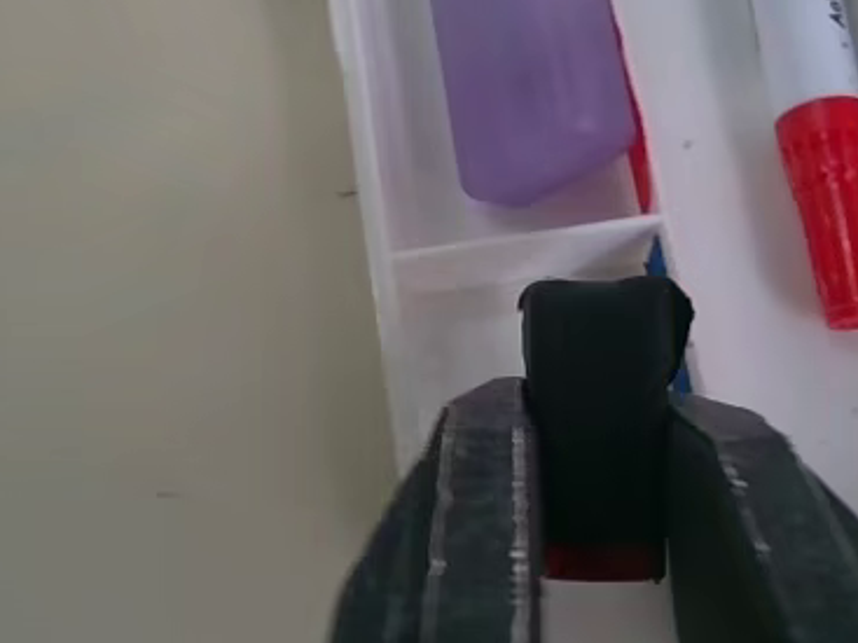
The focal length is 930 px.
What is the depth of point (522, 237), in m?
0.125
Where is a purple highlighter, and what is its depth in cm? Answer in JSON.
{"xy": [527, 59], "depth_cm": 12.2}
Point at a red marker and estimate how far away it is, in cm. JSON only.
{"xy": [789, 12], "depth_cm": 13.5}
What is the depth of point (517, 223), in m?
0.133
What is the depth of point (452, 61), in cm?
13.0
